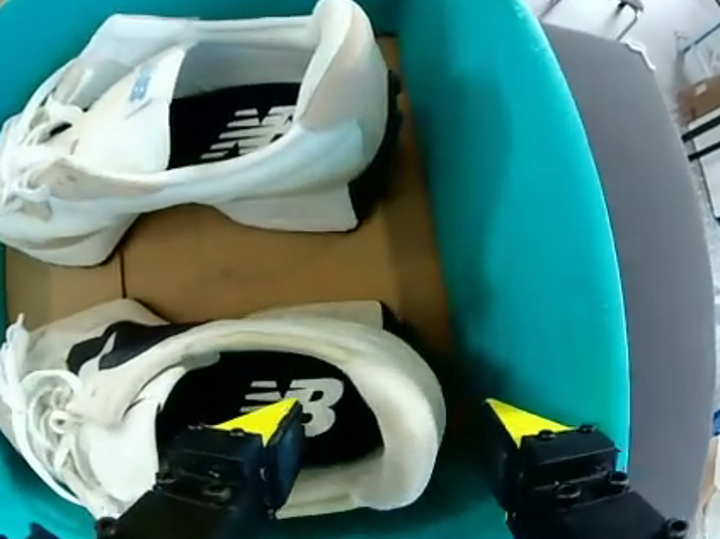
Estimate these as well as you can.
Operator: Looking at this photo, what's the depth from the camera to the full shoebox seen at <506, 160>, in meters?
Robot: 0.125
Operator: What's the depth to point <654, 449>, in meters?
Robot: 0.219
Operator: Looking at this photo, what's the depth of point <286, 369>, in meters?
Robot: 0.165
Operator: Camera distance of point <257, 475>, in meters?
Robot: 0.075
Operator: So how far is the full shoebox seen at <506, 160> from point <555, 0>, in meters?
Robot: 1.889
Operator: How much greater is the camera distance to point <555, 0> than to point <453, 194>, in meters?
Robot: 1.011
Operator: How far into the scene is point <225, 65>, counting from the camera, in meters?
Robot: 0.151
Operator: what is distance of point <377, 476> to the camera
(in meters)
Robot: 0.102
